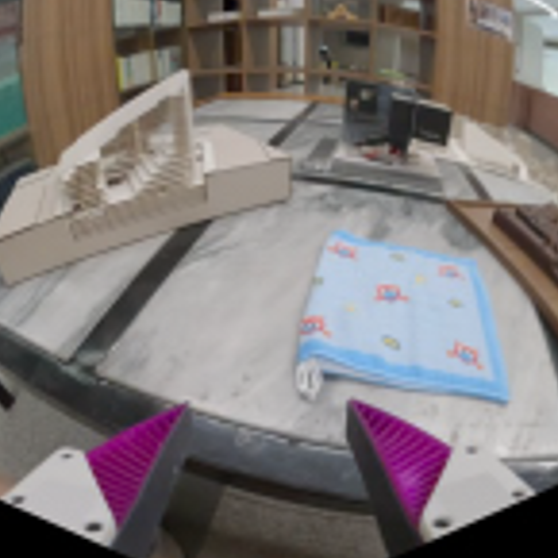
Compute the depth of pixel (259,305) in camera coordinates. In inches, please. Estimated at 16.4 in.
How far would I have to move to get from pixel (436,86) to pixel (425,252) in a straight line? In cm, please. ~251.8 cm
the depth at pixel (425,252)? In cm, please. Around 50.6 cm.
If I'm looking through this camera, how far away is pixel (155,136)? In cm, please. Around 54.7 cm.
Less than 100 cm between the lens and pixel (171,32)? Nope
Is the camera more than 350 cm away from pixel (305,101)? Nope
